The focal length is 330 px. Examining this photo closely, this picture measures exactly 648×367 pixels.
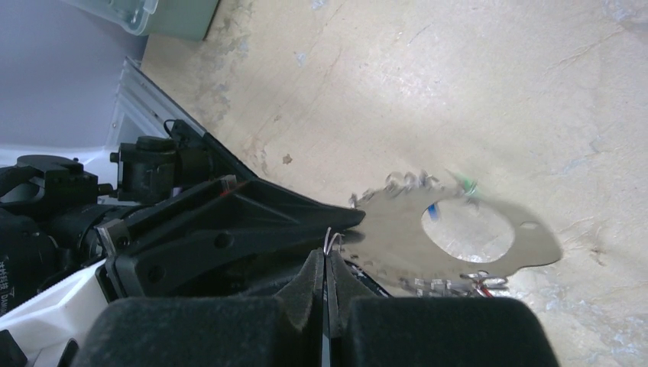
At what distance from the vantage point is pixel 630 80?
0.279m

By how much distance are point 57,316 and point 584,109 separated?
395 millimetres

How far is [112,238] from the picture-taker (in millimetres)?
146

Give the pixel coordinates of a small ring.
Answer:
(329, 243)

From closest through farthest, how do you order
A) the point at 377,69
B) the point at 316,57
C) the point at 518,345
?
the point at 518,345 < the point at 377,69 < the point at 316,57

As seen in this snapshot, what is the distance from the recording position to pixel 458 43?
1.128 feet

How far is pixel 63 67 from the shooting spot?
0.573 metres

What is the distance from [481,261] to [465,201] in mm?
66

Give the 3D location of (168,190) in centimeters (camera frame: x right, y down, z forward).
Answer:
(-22.1, 0.4, 45.3)

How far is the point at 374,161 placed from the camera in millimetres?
405

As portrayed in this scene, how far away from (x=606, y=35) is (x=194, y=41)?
0.544m

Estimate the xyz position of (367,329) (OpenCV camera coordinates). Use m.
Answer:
(0.004, 0.014, 0.033)

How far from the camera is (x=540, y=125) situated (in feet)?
1.030

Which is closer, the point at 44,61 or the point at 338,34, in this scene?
the point at 338,34

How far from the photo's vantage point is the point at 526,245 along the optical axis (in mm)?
330

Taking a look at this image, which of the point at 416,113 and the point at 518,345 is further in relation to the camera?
the point at 416,113

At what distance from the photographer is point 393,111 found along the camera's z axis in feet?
1.267

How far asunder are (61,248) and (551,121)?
0.395 meters
